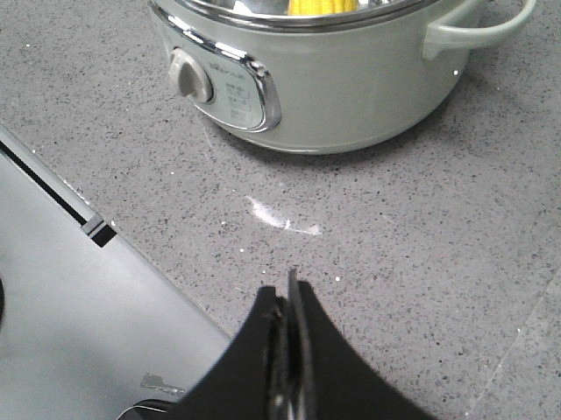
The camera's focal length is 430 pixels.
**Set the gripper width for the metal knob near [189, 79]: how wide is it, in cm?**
Roughly 3.7 centimeters.

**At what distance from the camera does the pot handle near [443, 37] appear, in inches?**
Roughly 9.7 inches.

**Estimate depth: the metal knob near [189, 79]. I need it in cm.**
Roughly 29.1 centimeters.

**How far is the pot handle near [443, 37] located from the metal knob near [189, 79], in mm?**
Roughly 159 millimeters.

